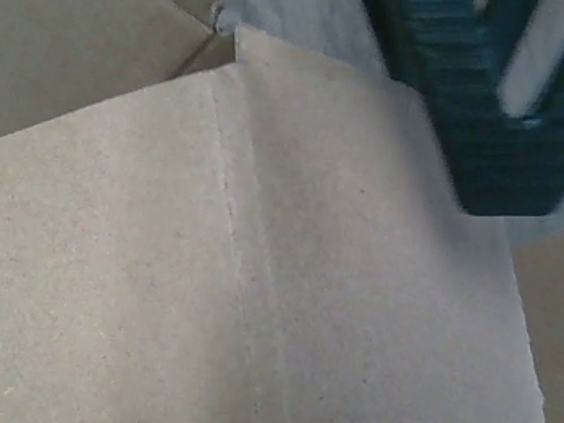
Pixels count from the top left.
Please tell me whether the point at [563, 376] or the point at [70, 205] is farther from the camera. the point at [563, 376]
Please tell me whether the point at [438, 276] or the point at [296, 409] is farther from the camera. the point at [438, 276]
Please tell me whether the point at [390, 192] or the point at [228, 255] is farther from the camera. the point at [390, 192]
Distance of the point at [296, 79] from the lens? Round it. 4 in
What's the as-the-crow-flies distance from the point at [563, 376] to the point at [390, 192]? Round it. 13 in
Roughly how far is the point at [228, 255] from the point at [296, 409] in the actual scene? Round it. 1 in
